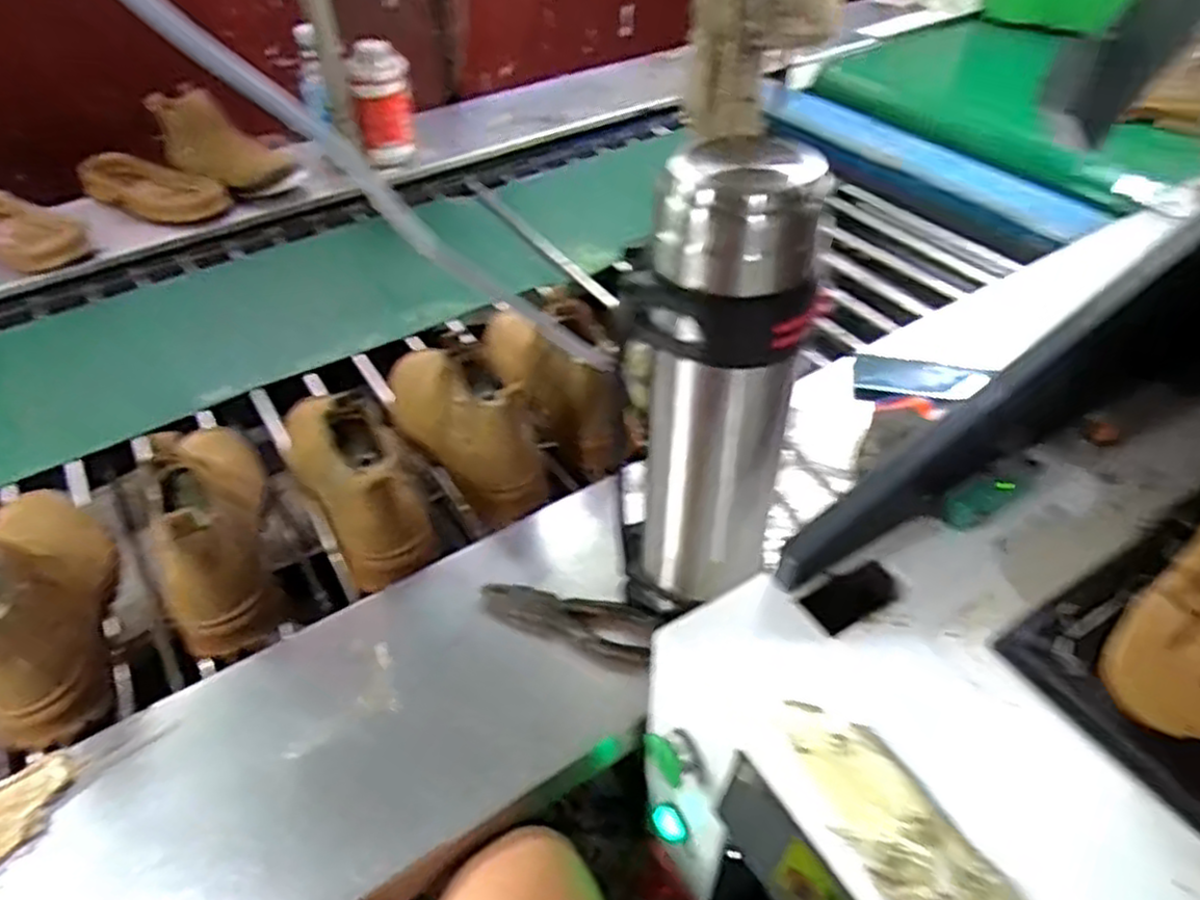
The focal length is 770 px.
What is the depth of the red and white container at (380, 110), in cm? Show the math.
Opposite edges: (374, 38), (389, 167)
True size ≈ 22.9 cm
Apparent size = √((389 - 374)² + (167 - 38)²) = 130 px
Distance = focal length × true size / apparent size = 770 × 22.9 / 130 = 135.6 cm
